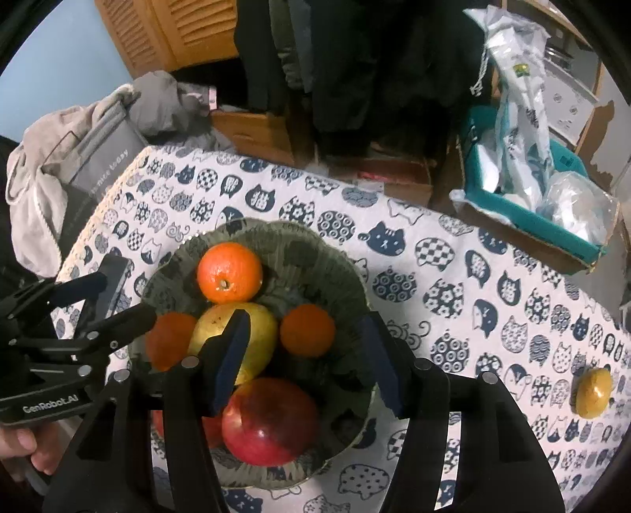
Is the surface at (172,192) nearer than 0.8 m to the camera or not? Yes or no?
yes
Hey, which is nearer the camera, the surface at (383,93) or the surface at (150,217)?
surface at (150,217)
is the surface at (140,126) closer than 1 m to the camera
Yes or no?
yes
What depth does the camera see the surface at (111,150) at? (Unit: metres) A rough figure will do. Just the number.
0.36
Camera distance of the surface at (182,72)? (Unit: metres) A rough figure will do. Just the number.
0.59
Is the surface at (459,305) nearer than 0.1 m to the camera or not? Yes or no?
no
